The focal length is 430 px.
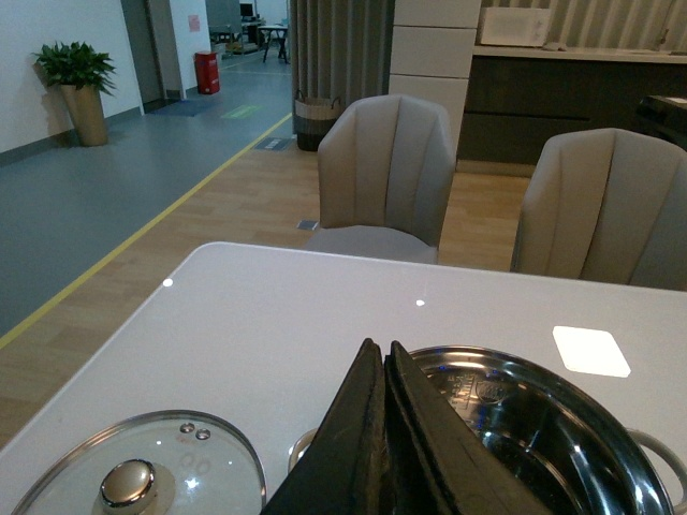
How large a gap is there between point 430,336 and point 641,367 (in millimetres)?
297

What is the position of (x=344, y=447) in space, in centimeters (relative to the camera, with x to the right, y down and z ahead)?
(0.0, 2.8, 6.6)

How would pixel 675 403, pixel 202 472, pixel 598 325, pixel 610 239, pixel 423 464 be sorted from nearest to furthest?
pixel 423 464
pixel 202 472
pixel 675 403
pixel 598 325
pixel 610 239

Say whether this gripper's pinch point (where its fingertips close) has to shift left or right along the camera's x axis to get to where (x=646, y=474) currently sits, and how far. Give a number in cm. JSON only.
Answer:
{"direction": "right", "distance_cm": 21.3}

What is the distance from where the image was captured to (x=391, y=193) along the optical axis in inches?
60.92

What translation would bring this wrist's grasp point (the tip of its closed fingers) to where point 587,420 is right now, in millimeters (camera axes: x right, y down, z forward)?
(196, 110, 254)

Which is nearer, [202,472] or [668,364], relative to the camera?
[202,472]

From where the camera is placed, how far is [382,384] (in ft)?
0.273

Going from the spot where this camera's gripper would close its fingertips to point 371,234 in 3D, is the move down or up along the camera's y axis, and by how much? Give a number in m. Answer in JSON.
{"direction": "up", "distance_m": 0.129}

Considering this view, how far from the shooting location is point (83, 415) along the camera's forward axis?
51.3cm

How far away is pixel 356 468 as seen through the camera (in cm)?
6.2

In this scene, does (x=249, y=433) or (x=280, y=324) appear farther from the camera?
(x=280, y=324)

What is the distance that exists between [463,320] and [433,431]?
0.647 metres

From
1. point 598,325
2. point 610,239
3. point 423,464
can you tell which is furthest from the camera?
point 610,239

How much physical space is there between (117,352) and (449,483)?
65.2 cm

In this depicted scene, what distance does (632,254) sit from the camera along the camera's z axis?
3.735 ft

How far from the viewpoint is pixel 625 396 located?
558 mm

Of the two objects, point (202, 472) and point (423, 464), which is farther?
point (202, 472)

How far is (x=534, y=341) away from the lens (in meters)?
0.647

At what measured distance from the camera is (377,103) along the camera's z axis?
1.443m

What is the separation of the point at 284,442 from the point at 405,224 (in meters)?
1.184

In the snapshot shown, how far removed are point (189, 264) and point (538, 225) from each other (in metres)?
0.877

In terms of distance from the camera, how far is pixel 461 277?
79.6 cm

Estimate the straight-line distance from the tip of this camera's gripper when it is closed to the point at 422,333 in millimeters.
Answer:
577

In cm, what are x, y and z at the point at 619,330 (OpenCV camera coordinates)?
(43.9, 10.6, 67.2)

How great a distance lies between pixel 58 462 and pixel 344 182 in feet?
4.103

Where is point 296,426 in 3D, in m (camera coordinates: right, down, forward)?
(-0.054, 0.192, 0.504)
